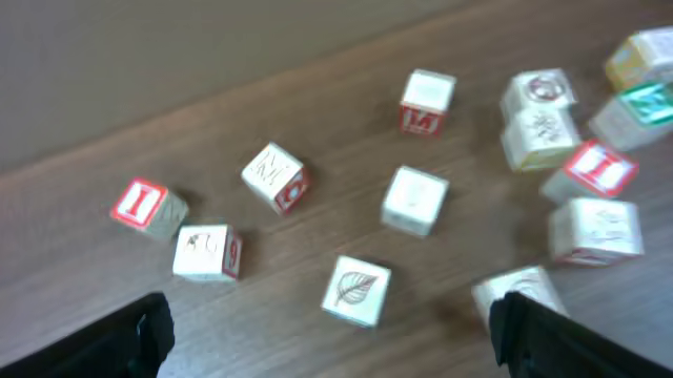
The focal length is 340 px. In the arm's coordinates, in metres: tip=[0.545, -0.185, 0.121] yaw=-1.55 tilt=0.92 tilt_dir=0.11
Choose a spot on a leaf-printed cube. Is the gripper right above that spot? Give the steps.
Leaf-printed cube: pixel (355, 291)
Where the gripper would land: (359, 336)
Offset right in the image ≈ 0.000 m
Offset up in the image ≈ 0.022 m
Image right, in the arm's axes = (cos(yaw), sin(yaw)) = (cos(-1.55), sin(-1.55)) = (0.021, -1.000)
Image up, in the arm's axes = (-sin(yaw), cos(yaw)) = (1.000, 0.021)
Move = offset right × image right + offset up × image up = 0.000 × (0.021, -1.000) + 0.022 × (1.000, 0.021) = (0.022, 0.000) m
New position = tip + move = (0.545, -0.185) + (0.022, 0.000) = (0.567, -0.185) m
Length of the move = √(0.022² + 0.000²) = 0.022 m
Lined up (within 0.02 m)? 0.022 ≥ 0.02, so no
